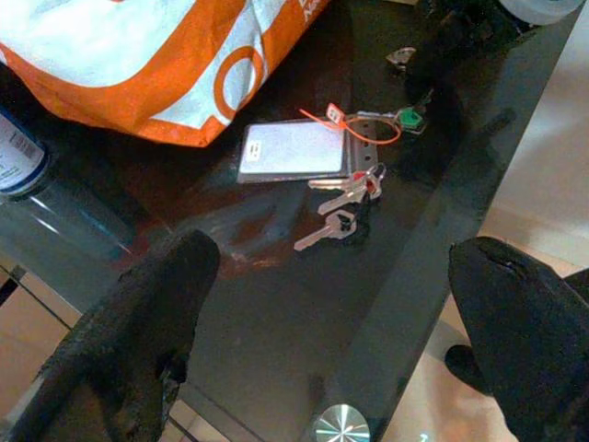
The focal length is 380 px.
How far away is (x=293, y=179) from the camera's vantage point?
0.282 meters

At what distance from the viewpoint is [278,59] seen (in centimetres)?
32.7

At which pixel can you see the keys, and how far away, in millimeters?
(343, 198), 262 millimeters

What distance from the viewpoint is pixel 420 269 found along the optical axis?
0.788 ft

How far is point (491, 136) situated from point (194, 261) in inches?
10.42

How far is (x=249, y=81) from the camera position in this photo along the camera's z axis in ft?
1.016

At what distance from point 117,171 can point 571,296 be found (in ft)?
1.112

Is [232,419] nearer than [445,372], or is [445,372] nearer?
[232,419]

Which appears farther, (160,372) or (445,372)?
(445,372)

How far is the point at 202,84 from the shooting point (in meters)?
0.275

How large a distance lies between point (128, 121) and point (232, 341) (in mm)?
175

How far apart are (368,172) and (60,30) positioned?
0.209 m

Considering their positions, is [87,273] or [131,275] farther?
[87,273]

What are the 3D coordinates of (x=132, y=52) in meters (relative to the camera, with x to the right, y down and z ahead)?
(-0.105, -0.110, 0.235)

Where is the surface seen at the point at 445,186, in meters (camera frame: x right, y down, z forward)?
(0.104, -0.027, 0.264)

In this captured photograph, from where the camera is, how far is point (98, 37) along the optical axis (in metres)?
0.222

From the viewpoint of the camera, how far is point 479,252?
3.50 inches

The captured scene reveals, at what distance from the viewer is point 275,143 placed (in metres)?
0.303

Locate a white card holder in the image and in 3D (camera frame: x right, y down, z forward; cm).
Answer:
[292,149], at (-0.5, -5.9, 29.6)
